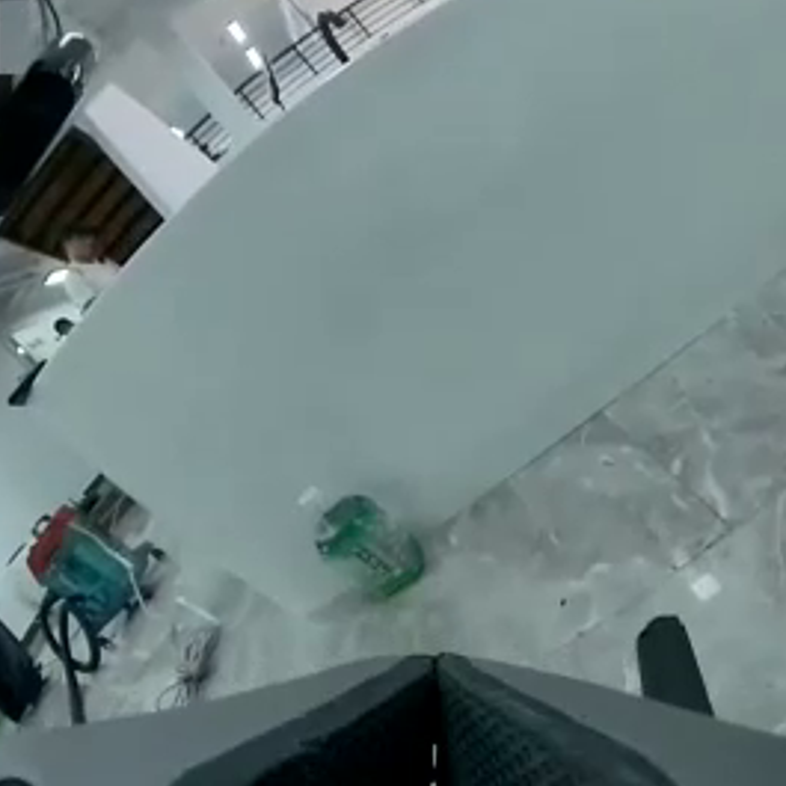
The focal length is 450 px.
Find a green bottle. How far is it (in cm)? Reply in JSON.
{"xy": [354, 532], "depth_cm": 58.5}
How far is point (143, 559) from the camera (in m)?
1.522
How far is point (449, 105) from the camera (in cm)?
43.7
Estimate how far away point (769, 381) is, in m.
0.492
